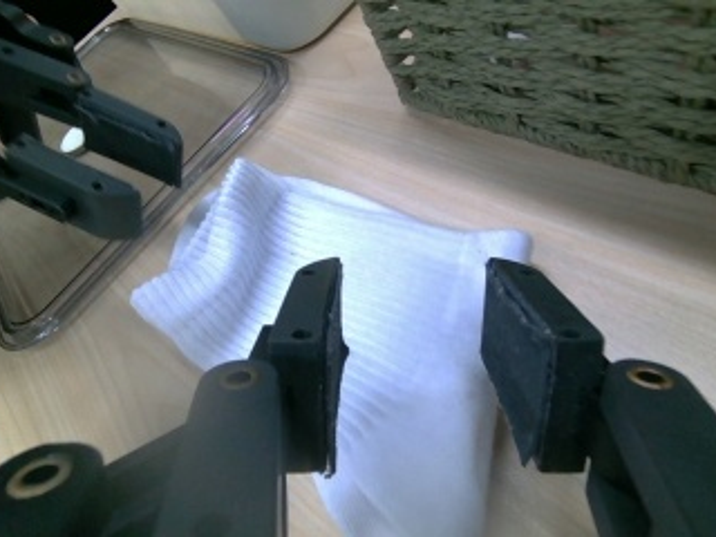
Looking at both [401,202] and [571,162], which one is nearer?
[571,162]

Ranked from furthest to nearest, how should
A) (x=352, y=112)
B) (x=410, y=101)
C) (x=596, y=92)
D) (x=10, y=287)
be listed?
(x=10, y=287) → (x=352, y=112) → (x=410, y=101) → (x=596, y=92)

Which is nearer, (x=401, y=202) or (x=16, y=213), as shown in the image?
(x=401, y=202)

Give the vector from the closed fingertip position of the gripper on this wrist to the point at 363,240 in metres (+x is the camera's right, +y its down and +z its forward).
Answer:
(-0.010, -0.016, 0.057)

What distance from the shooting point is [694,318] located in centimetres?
12.1

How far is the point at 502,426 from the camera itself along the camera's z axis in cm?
11.1

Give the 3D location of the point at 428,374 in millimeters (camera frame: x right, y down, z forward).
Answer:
(17, 26, 119)

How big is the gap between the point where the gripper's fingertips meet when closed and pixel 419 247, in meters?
0.048

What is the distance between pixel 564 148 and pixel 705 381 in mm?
84

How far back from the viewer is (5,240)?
12.11 inches

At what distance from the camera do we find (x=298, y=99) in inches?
9.92

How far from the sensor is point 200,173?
24.8 centimetres

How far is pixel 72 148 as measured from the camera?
333 millimetres

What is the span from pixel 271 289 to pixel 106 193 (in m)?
0.062

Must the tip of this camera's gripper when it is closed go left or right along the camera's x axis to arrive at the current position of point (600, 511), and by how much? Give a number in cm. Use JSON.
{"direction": "right", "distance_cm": 2.2}

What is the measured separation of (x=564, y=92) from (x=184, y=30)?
0.309 meters

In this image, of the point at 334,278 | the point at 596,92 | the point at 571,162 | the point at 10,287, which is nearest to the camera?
the point at 334,278

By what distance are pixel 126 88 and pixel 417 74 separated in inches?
10.30

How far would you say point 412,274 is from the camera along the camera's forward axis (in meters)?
0.154

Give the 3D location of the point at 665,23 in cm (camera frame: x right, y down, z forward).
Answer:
(6.9, -5.5, 10.7)

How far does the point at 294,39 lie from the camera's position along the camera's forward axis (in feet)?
0.881

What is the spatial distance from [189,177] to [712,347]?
226 millimetres

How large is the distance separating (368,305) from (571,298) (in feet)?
0.199

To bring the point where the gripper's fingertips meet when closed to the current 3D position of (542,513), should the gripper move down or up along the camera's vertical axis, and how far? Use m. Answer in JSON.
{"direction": "down", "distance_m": 0.052}

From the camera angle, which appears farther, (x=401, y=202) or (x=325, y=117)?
(x=325, y=117)

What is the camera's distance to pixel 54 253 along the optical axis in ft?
0.898

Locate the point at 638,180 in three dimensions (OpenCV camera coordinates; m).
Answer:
(0.086, -0.027, 0.146)
